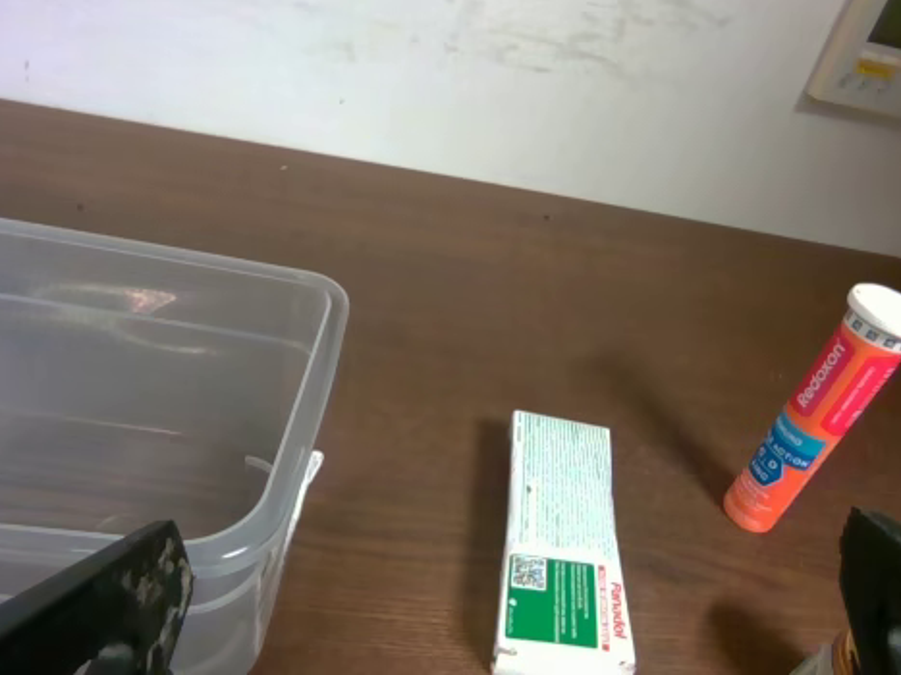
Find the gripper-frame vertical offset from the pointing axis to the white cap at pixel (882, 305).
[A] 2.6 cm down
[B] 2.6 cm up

A

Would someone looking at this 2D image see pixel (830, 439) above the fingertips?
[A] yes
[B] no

A

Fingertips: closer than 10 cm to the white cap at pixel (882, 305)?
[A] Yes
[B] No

B

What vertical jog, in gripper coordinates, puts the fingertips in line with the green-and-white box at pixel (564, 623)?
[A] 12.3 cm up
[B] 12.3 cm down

B

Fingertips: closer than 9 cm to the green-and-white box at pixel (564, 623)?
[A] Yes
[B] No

B

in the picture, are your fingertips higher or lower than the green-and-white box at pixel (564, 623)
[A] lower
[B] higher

B

